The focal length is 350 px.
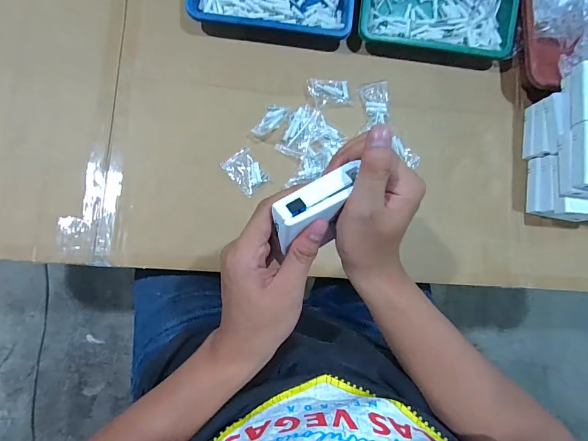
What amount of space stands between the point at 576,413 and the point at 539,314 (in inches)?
15.55

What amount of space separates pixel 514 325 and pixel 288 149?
1195 millimetres

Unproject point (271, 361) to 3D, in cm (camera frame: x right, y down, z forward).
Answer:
(-2.0, 12.4, 31.0)

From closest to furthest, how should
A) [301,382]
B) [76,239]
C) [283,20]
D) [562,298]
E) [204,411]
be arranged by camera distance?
[204,411]
[301,382]
[76,239]
[283,20]
[562,298]

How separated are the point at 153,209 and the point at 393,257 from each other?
0.345 metres

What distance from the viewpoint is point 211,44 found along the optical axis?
1.779 ft

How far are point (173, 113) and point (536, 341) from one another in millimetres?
1397

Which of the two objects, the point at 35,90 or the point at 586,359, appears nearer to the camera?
the point at 35,90

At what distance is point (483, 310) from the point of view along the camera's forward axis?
4.140 ft

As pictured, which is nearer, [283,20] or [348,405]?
[348,405]

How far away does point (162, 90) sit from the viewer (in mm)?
518

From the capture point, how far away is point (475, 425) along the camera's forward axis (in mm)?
314

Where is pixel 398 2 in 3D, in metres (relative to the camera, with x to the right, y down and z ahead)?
(0.160, -0.333, 0.539)

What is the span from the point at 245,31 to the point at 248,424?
52.3 cm

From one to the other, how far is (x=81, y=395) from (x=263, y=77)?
44.52 inches

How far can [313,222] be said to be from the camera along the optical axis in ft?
0.870

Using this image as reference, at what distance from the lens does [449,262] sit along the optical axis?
1.700 feet

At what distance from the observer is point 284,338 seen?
294mm

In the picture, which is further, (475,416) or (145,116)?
(145,116)

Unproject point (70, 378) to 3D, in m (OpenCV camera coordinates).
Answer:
(-0.694, 0.488, 1.095)

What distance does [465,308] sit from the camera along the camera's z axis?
1.249 metres

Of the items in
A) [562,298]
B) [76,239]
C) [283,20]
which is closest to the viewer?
[76,239]

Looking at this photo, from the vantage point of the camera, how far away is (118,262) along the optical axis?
471 millimetres
